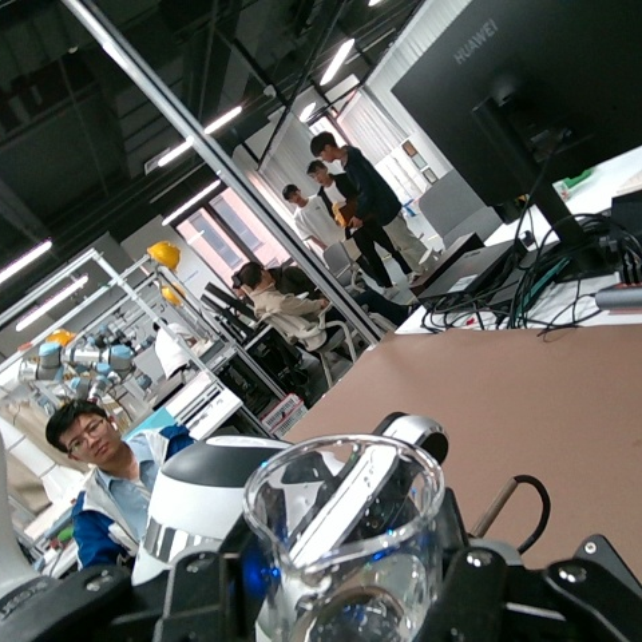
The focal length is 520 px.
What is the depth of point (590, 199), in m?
1.171
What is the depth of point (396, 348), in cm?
121.6
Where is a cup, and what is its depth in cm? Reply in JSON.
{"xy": [340, 508], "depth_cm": 15.3}
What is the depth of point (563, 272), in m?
0.919
